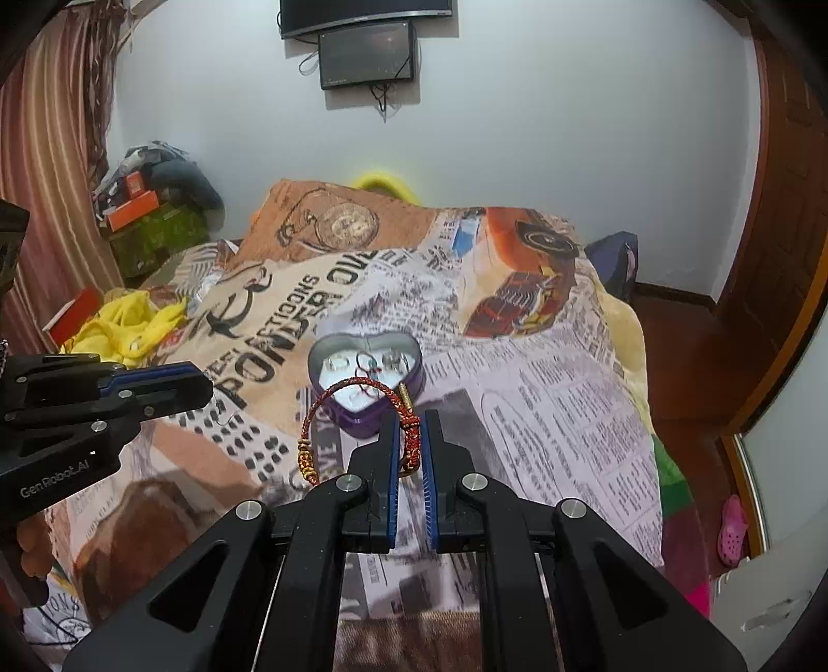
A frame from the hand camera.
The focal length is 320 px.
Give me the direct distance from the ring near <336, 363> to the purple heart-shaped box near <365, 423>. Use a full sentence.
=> The distance separating the ring near <336, 363> and the purple heart-shaped box near <365, 423> is roughly 7.2 cm.
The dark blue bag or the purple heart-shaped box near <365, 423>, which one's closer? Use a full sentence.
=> Checking the purple heart-shaped box near <365, 423> against the dark blue bag, the one with less depth is the purple heart-shaped box.
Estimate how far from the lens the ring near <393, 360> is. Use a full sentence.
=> Relative to the camera, the ring near <393, 360> sits at a depth of 28.0 cm.
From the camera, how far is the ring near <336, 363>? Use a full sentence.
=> Along the camera's viewing axis, the ring near <336, 363> is 28.4 cm out.
